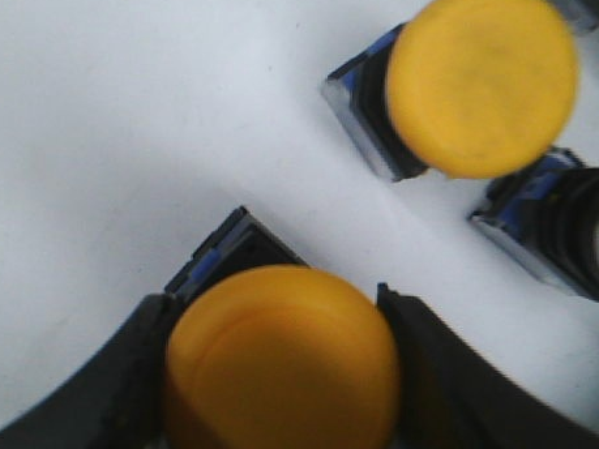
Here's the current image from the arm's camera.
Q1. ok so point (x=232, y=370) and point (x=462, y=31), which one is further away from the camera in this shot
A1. Point (x=462, y=31).

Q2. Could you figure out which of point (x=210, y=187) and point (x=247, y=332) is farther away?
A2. Point (x=210, y=187).

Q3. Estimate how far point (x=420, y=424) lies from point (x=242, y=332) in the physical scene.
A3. 3.0 cm.

